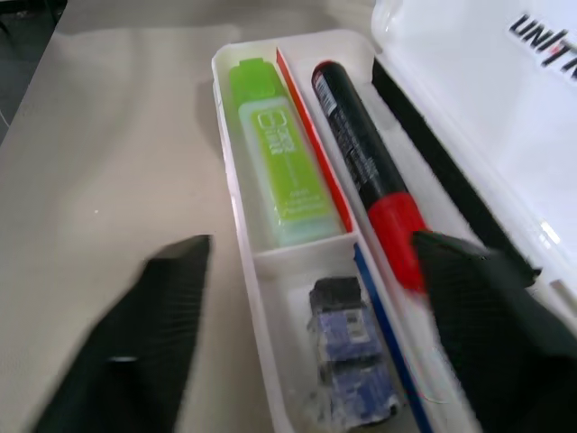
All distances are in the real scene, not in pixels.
<question>Straight-line distance, the point at x=278, y=393 to the point at x=150, y=70? No need to be exact.</question>
<answer>21 cm</answer>
<question>Less than 30 cm between the lens and the point at x=393, y=108? (yes/no)</question>
<answer>Yes</answer>
<question>Is it the case that the point at x=398, y=36 is closer to the camera than the point at x=150, y=70? (yes/no)</question>
<answer>Yes</answer>
